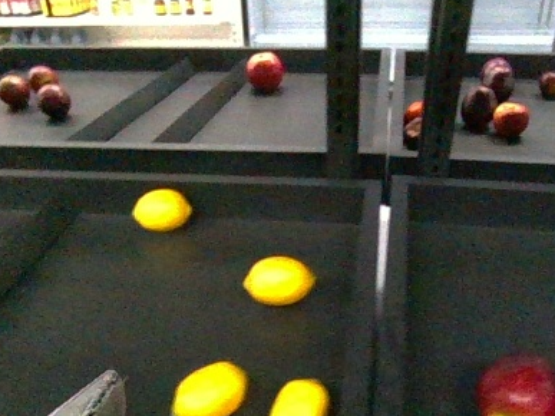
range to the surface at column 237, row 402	59.9 centimeters
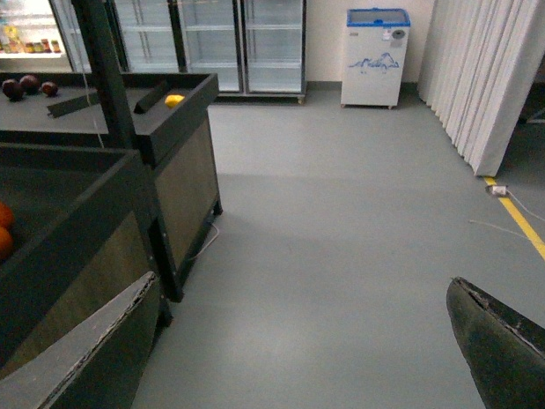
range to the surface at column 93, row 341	7.1 centimeters
